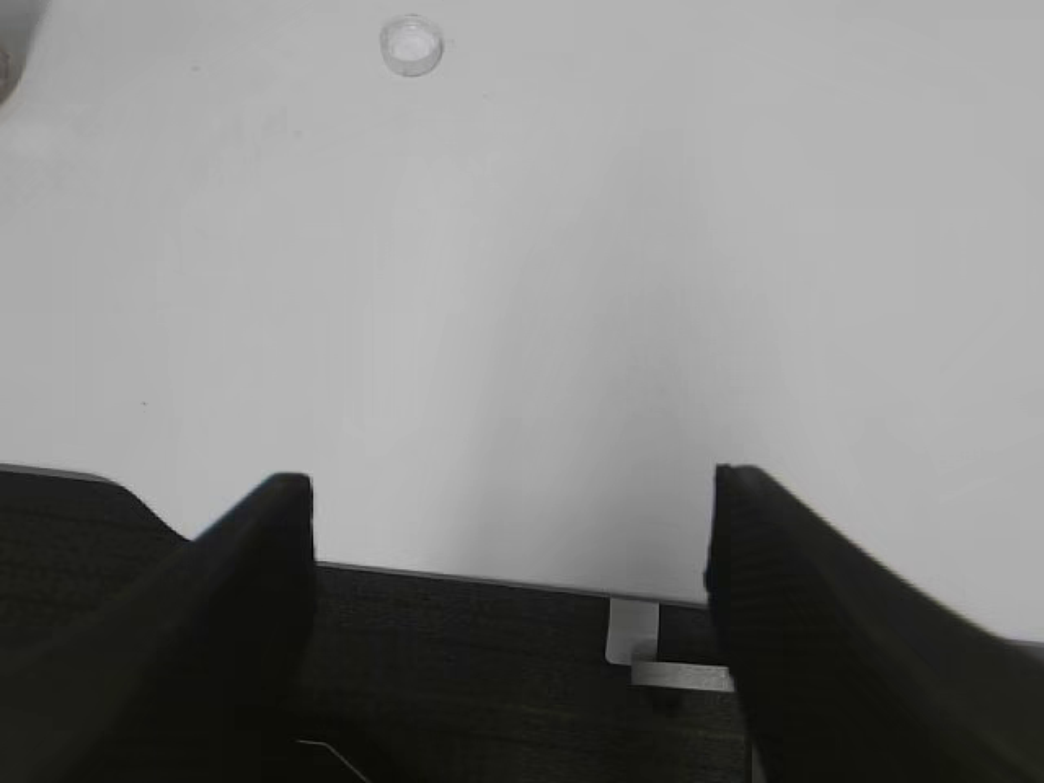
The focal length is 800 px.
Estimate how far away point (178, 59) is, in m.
0.403
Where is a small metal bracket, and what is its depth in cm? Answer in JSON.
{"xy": [637, 638], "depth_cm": 94.7}
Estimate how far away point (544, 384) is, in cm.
34.4
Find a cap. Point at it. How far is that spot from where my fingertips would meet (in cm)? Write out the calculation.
Where the fingertips would meet: pixel (518, 529), depth ≈ 12.1 cm
Cap: pixel (411, 43), depth ≈ 40.9 cm
Forward = object depth - fingertip depth = 40.9 - 12.1 = 28.8 cm
Right of the fingertips ≈ -5.7 cm
Down from the fingertips ≈ -18.7 cm
Straight-line distance = sqrt(forward^2 + right^2 + down^2) = sqrt(28.8^2 + (-5.7)^2 + (-18.7)^2) = 34.8 cm
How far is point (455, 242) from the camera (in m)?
0.369
